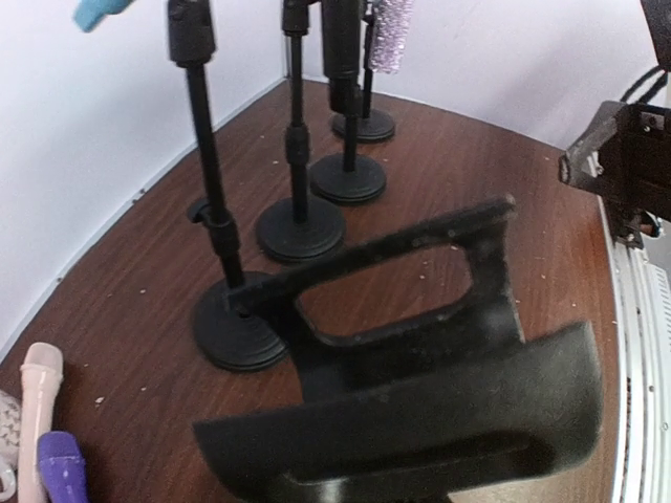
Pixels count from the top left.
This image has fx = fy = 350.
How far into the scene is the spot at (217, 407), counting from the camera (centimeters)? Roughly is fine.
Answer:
30 cm.
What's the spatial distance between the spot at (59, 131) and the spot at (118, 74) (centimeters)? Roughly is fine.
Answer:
12 cm.
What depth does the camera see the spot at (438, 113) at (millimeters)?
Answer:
666 mm.
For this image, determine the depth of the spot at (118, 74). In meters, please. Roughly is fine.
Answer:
0.38 m.
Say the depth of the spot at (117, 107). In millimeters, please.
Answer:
406 mm.
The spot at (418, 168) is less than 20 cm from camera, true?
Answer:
No.
